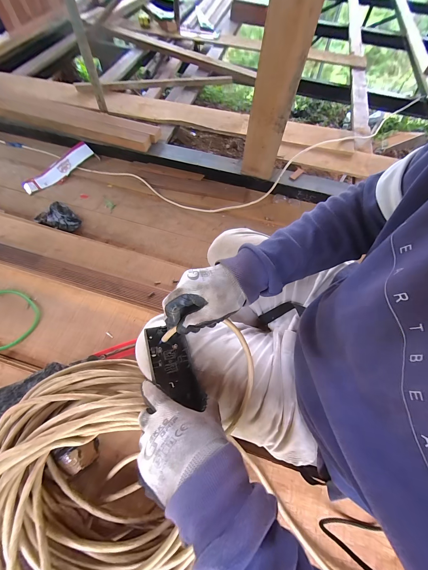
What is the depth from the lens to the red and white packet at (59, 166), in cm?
110.6
